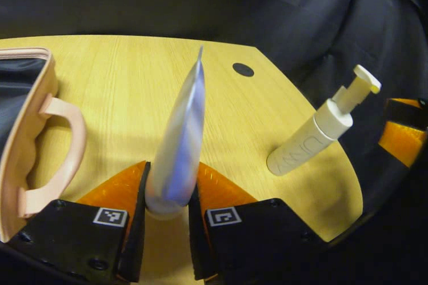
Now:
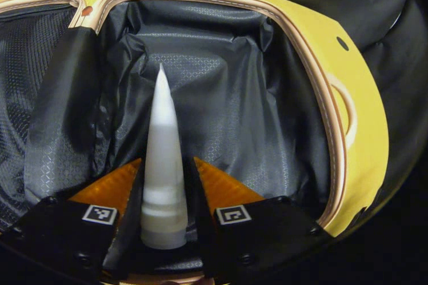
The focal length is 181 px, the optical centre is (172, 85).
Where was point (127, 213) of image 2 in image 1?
on the gripper
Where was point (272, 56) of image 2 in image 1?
hidden
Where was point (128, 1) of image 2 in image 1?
out of view
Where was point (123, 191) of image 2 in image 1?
on the gripper
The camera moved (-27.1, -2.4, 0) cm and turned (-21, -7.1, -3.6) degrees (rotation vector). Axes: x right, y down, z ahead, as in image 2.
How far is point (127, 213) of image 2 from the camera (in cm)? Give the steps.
Same point in image 1: it moves with the camera, so can't triangulate
Depth by eye ≈ 6.5 cm
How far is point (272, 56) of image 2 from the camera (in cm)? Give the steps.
Same point in image 1: hidden, so can't triangulate
Depth by eye ≈ 20.2 cm
